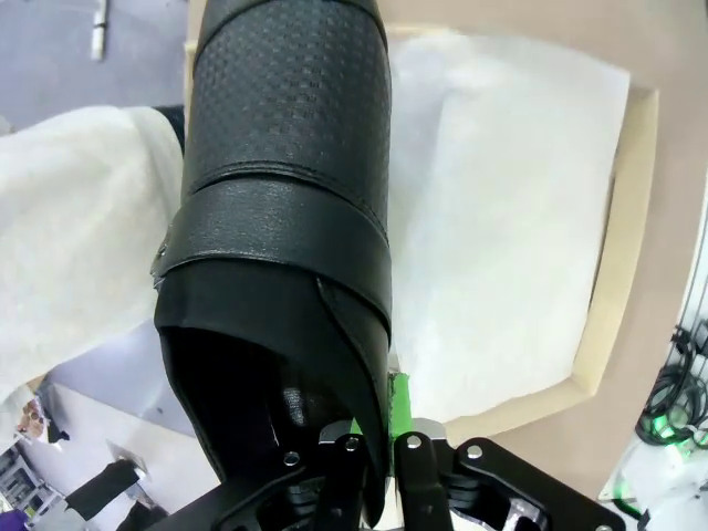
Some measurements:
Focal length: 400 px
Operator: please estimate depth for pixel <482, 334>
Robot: 30.7 centimetres.
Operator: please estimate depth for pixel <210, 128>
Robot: 10.7 centimetres.
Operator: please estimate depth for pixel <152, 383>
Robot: 200.4 centimetres.
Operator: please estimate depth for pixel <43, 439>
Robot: 237.0 centimetres.
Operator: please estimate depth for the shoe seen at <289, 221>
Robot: 9.4 centimetres.
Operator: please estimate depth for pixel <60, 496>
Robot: 363.3 centimetres.
